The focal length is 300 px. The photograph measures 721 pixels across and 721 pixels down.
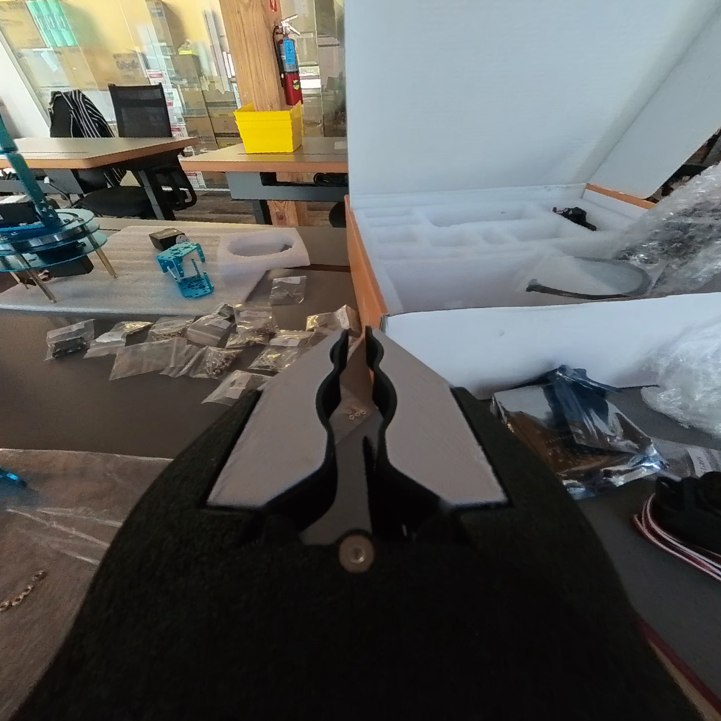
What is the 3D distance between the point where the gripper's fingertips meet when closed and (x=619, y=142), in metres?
0.44

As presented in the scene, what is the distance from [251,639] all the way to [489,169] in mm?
464

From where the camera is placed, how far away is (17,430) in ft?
0.74

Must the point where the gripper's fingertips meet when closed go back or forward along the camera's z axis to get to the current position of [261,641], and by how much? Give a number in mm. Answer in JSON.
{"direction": "back", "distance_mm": 110}

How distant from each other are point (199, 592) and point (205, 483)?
24 mm

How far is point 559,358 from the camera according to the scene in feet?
0.70

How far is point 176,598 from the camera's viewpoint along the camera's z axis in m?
0.05

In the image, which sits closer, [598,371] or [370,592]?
[370,592]

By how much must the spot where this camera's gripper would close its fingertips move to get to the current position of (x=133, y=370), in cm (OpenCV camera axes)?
(-20.2, 2.4, 11.8)

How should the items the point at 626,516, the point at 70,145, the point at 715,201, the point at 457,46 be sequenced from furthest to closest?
the point at 70,145, the point at 457,46, the point at 715,201, the point at 626,516

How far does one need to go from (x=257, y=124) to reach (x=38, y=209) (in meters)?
1.10

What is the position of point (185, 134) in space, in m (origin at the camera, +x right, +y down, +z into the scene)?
(-2.082, -2.690, 3.602)

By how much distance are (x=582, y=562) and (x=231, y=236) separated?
52.2cm

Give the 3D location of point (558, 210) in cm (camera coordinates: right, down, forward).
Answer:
(25.9, -19.6, 39.5)

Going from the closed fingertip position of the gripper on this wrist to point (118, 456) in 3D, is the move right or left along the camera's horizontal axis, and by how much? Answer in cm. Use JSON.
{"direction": "left", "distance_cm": 16.4}

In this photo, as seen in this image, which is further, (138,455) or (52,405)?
(52,405)

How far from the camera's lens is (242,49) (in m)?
1.87

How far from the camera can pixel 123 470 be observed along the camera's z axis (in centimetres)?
19.9

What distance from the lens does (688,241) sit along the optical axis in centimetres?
22.1

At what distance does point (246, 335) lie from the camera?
303 millimetres

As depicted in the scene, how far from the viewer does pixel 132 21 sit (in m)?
3.08

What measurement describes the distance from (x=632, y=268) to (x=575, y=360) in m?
0.09

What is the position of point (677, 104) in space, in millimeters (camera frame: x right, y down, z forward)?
(311, -251, 297)

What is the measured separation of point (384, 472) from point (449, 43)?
35.3 centimetres

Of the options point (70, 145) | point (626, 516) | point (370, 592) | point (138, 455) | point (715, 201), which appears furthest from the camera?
point (70, 145)

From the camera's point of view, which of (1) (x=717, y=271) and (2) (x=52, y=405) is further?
(2) (x=52, y=405)

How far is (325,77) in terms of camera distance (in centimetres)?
337.9
